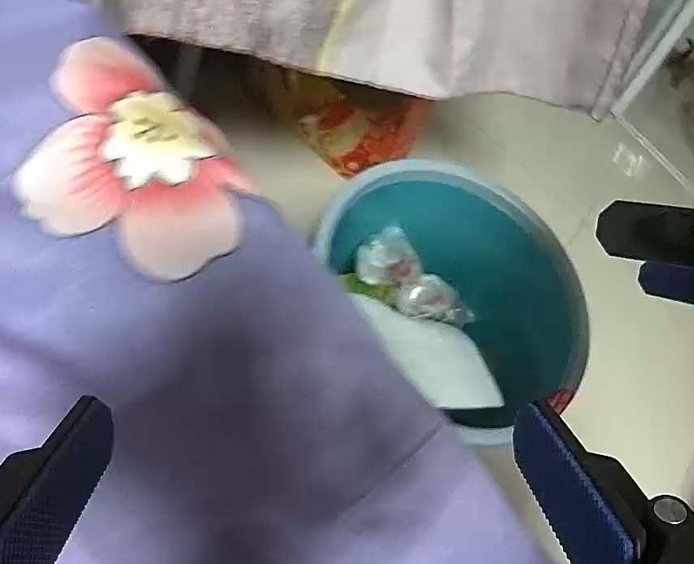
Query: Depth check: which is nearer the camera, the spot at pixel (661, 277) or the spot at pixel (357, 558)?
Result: spot at pixel (357, 558)
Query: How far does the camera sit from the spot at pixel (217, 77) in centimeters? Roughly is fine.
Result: 102
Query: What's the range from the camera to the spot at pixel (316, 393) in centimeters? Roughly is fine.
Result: 21
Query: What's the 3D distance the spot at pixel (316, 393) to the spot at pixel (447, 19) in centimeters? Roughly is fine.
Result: 49
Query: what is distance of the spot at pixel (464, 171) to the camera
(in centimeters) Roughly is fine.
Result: 42
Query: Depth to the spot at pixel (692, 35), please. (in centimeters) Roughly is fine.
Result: 184
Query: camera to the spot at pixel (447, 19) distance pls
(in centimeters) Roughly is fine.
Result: 52
